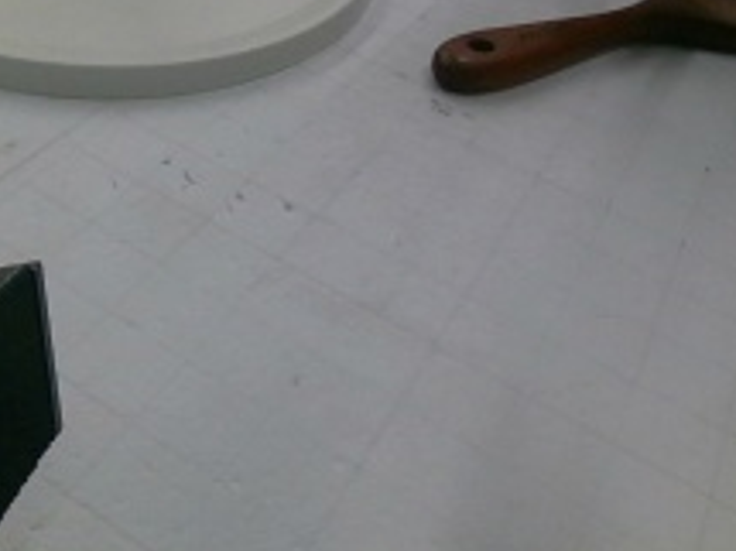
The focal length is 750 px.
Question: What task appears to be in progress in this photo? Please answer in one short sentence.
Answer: No specific task is evident, as nothing in view is being grasped or moved.

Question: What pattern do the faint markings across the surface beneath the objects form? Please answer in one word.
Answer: Grid

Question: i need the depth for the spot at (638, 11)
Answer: 29.3 centimeters.

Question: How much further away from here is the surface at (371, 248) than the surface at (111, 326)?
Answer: Around 3.3 centimeters deeper.

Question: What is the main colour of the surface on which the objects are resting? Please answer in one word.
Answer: White

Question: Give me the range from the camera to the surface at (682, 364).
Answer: 20.0 centimeters from the camera.

